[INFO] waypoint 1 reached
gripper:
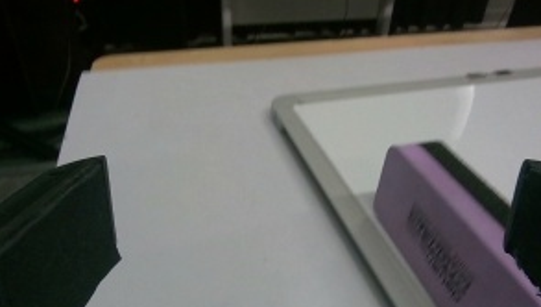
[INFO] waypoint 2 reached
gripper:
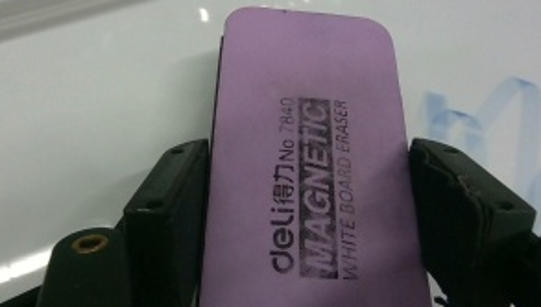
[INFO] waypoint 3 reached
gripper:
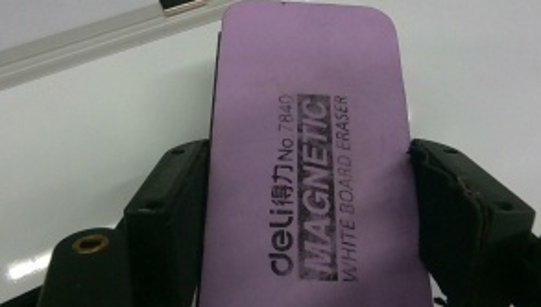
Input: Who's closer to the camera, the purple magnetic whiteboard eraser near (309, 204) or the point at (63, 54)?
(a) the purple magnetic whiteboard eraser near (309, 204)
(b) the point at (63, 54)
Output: a
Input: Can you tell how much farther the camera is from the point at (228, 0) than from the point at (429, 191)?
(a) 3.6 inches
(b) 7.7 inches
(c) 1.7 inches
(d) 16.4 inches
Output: a
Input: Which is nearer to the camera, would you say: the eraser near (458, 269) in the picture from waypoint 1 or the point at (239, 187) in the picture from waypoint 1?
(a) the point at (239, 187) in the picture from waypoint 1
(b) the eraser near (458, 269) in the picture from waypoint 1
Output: b
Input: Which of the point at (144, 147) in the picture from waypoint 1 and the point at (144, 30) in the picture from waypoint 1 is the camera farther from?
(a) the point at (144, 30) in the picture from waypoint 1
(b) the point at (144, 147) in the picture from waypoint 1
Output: a
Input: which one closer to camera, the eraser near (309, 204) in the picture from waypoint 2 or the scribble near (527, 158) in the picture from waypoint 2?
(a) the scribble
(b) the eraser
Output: b
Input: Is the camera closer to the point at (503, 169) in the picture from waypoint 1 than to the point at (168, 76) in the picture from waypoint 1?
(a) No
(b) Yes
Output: b
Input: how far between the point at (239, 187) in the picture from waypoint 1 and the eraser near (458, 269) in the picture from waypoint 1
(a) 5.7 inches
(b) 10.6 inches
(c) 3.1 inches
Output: a
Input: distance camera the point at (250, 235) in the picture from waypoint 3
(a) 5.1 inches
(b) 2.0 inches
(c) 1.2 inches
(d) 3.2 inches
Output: d
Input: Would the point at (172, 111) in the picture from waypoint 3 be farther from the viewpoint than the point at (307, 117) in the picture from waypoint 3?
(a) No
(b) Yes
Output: b
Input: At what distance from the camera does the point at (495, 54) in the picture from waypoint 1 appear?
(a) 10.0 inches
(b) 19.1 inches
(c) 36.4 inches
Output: b
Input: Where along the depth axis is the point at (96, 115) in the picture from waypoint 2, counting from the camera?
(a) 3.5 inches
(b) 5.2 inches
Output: b
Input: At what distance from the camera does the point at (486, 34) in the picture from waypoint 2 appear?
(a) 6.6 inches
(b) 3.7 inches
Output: a
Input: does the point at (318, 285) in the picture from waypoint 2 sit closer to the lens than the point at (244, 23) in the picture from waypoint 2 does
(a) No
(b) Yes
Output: b
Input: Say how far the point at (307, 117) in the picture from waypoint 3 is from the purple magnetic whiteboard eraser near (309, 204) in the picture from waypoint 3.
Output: 0.8 inches
